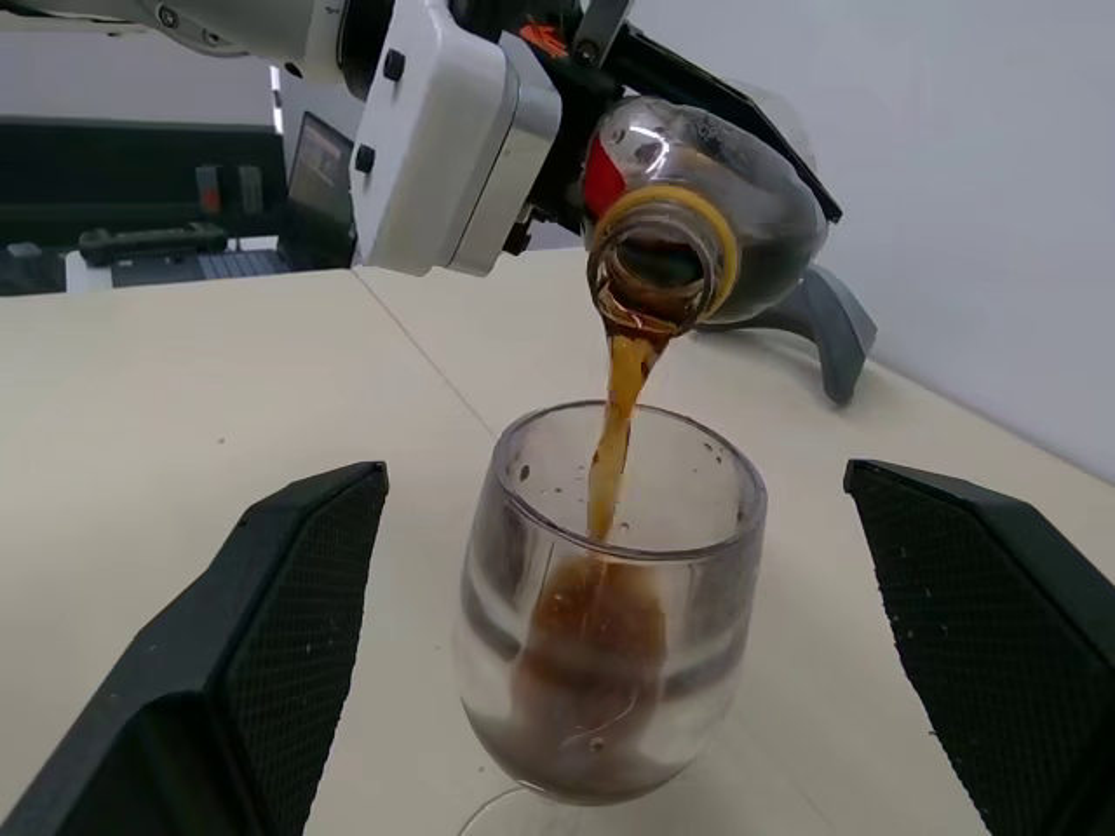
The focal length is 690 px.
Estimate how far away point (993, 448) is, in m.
0.55
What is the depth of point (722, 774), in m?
0.27
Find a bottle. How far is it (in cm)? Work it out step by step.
Position in the image: (715, 265)
Edges: (701, 109), (709, 322)
Size in pixels = √((709 − 701)² + (322 − 109)²) = 213 px
True size ≈ 4.3 cm
Distance from the camera = focal length × true size / size in pixels = 690 × 4.3 / 213 = 13.9 cm
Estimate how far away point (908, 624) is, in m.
0.09
